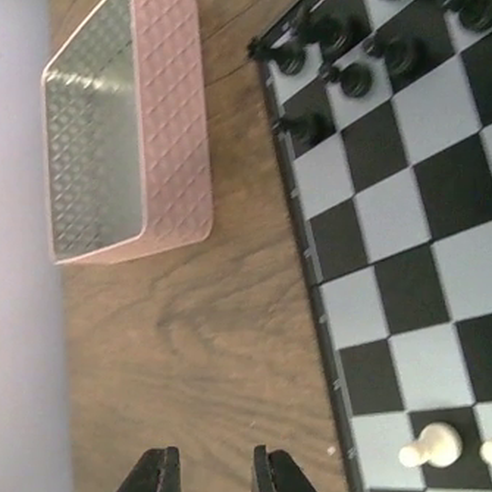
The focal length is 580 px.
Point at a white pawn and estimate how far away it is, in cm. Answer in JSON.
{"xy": [436, 445], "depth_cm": 21.9}
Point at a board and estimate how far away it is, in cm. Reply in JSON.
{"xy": [485, 203], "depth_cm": 20.7}
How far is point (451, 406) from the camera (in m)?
0.220
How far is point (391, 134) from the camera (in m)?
0.240
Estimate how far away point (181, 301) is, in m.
0.415
